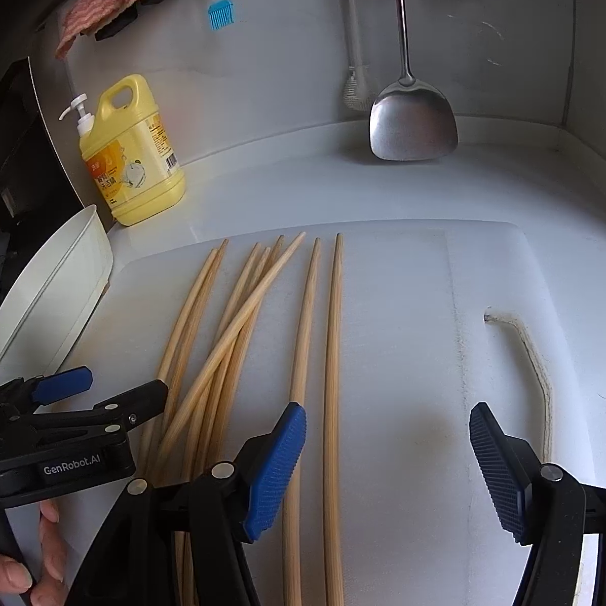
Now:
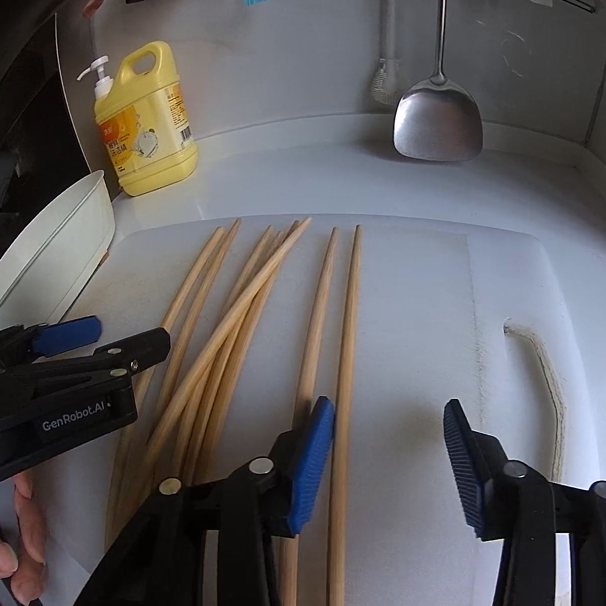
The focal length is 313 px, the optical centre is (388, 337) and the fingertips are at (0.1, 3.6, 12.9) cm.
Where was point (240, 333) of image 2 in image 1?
[236, 346]
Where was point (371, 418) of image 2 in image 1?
[360, 417]
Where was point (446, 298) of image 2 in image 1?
[427, 294]
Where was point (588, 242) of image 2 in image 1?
[574, 224]
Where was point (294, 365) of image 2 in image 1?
[286, 371]
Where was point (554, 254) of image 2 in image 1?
[535, 239]
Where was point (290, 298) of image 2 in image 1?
[280, 308]
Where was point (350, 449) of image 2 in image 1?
[340, 452]
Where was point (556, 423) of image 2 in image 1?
[544, 405]
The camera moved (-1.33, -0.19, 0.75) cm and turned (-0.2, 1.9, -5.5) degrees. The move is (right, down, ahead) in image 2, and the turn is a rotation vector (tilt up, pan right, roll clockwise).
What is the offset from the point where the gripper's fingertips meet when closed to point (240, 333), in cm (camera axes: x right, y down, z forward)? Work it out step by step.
Match in image 1: (236, 346)
Lens distortion: too large to triangulate
Depth ≈ 15.1 cm
Right of the camera ≈ -7.7 cm
Down from the camera ≈ -0.2 cm
From the fingertips = (right, down, depth) − fingertips = (-7.7, -0.2, 15.1) − (0.1, 3.6, 12.9) = (-7.8, -3.8, 2.2) cm
Between the fingers? no
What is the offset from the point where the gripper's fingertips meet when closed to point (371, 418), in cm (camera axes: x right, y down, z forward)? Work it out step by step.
Match in image 1: (360, 417)
Lens distortion: small
With the camera's turn undone = (360, 417) rotated by (0.2, -1.9, 5.5) degrees = (342, 413)
Parallax in x = 342 − 371 = -29 px
Pixels from centre = 342 − 388 = -46 px
Depth = (focal length × move right − pixels from centre × move ahead) ÷ parallax = (313 × (-1.33) − (-46) × 0.75) ÷ (-29) = (-416.29 − (-34.5)) ÷ (-29) = -381.79 ÷ (-29) = 13.2 cm
Right of the camera = (x − centre x) × depth ÷ focal length = (371 − 388) × 13.2 ÷ 313 = -0.7 cm
Down from the camera = (y − centre y) × depth ÷ focal length = (418 − 337) × 13.2 ÷ 313 = 3.4 cm
From the fingertips = (right, down, depth) − fingertips = (-0.7, 3.4, 13.2) − (0.1, 3.6, 12.9) = (-0.8, -0.2, 0.3) cm
Between the fingers? yes
